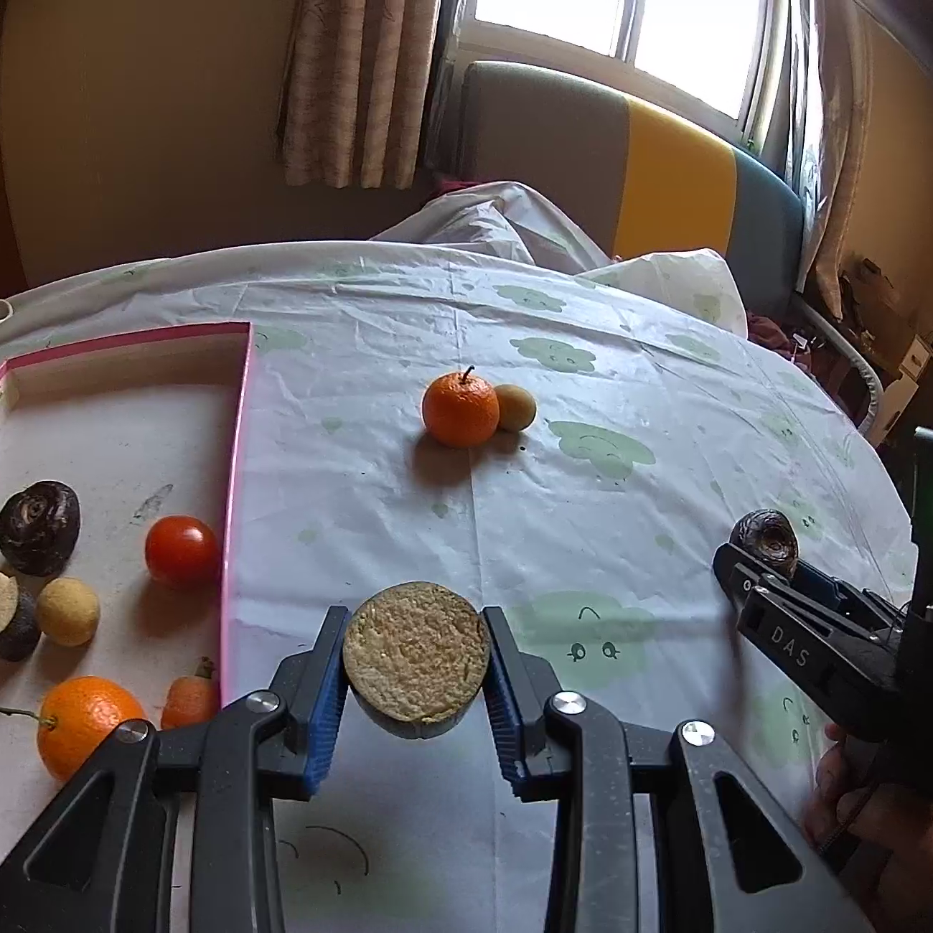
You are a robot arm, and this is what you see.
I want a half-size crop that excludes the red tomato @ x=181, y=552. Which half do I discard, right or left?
left
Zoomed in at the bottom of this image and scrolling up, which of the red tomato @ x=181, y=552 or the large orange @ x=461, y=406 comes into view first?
the red tomato
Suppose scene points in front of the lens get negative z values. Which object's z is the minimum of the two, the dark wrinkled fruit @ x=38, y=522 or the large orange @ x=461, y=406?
the large orange
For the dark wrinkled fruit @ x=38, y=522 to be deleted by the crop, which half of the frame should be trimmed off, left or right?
left
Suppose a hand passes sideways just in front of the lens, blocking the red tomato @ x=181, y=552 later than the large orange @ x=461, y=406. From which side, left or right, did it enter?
right
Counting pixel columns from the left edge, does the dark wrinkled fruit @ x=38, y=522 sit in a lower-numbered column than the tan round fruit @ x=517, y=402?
yes
